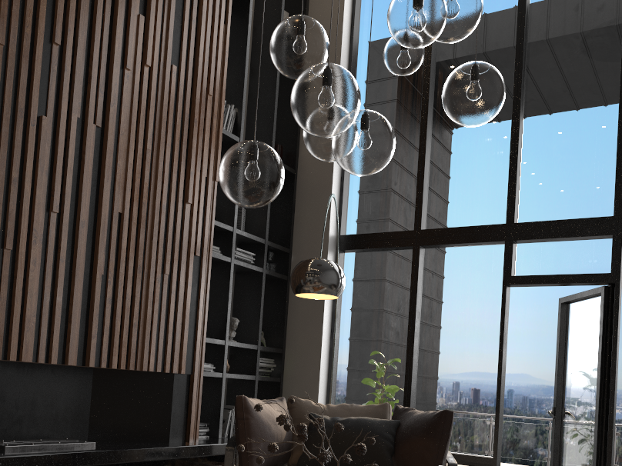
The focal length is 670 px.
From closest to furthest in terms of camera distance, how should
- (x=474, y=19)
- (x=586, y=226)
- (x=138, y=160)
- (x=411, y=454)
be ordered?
(x=474, y=19)
(x=411, y=454)
(x=138, y=160)
(x=586, y=226)

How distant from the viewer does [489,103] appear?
2653mm

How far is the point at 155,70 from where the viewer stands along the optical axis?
5.18m

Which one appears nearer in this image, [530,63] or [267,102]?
[530,63]

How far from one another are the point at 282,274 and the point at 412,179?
1.58 metres

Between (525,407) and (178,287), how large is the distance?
775 inches

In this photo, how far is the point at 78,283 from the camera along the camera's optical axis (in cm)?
435

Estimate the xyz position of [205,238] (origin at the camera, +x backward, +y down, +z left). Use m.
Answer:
(-5.53, 0.05, 0.86)

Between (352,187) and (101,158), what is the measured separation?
304 cm

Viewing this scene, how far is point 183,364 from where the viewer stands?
203 inches

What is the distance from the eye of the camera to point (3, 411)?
429 centimetres

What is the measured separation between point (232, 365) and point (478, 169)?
116 inches

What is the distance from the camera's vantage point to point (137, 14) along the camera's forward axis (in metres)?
5.09

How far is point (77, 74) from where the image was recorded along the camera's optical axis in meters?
4.54

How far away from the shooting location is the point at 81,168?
177 inches

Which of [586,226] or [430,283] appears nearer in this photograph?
[586,226]

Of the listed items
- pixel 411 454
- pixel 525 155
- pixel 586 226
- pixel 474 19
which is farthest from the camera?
pixel 525 155

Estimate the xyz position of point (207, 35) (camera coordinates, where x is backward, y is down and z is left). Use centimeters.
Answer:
(-574, -155, 83)

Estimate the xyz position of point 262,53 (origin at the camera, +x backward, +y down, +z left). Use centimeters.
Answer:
(-709, -174, 48)

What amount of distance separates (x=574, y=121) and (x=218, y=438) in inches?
162

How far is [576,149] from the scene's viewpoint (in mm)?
6048

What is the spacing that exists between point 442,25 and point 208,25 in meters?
3.85
